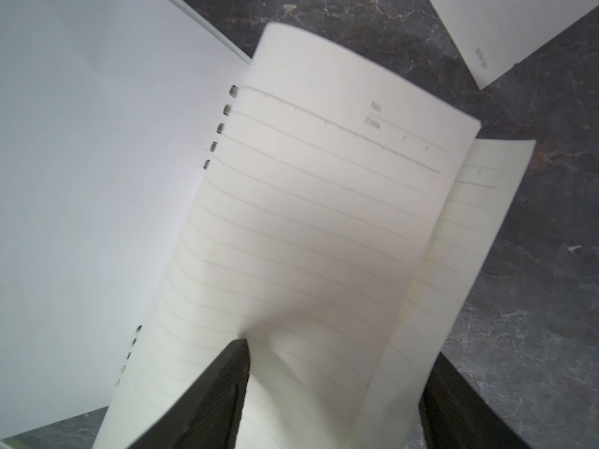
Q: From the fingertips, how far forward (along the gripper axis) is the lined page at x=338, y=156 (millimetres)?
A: 24 mm.
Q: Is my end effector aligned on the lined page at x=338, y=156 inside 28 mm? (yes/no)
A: No.
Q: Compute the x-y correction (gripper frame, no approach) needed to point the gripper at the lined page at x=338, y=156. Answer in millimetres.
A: Right 2 mm, then up 67 mm.
